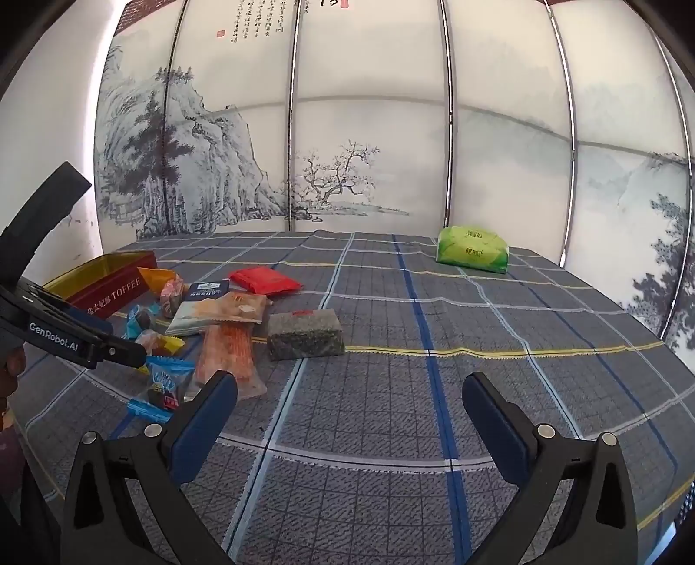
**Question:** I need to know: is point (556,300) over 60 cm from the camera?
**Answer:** no

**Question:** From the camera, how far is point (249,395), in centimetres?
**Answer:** 16.8 cm

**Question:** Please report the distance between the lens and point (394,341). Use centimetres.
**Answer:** 24.2 cm

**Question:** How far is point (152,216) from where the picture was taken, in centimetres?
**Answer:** 81.1 cm

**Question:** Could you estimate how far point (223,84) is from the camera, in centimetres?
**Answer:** 63.0 cm

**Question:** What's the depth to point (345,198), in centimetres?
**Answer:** 77.9 cm

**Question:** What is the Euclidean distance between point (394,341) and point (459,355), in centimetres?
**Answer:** 6.2 cm

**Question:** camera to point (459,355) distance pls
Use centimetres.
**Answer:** 22.4 cm

